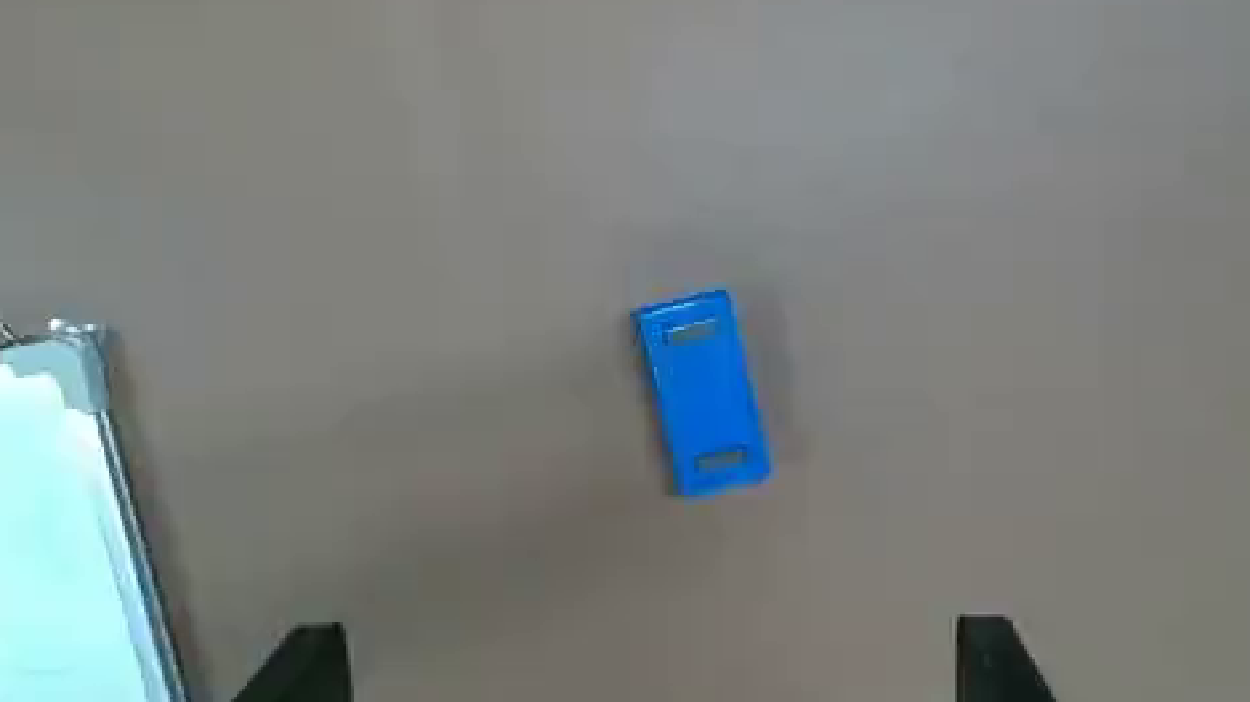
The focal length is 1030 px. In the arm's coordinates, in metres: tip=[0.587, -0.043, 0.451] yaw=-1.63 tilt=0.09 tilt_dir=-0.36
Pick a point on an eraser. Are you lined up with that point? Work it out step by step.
Eraser: pixel (703, 389)
Spot straight below the gripper: (686, 342)
Gap right in the image ≈ 0.009 m
Gap up in the image ≈ -0.027 m
Image right, in the arm's axes = (cos(yaw), sin(yaw)) = (cos(-1.63), sin(-1.63)) = (-0.059, -0.998)
Image up, in the arm's axes = (-sin(yaw), cos(yaw)) = (0.998, -0.059)
Move = gap right · image right + gap up · image up = 0.009 · (-0.059, -0.998) + (-0.027) · (0.998, -0.059) = (-0.027, -0.007) m
Goal = tip + move = (0.587, -0.043) + (-0.027, -0.007) = (0.560, -0.050) m
Length of the move = √((-0.027)² + (-0.007)²) = 0.028 m
Lined up (within 0.02 m)? 0.028 ≥ 0.02, so no
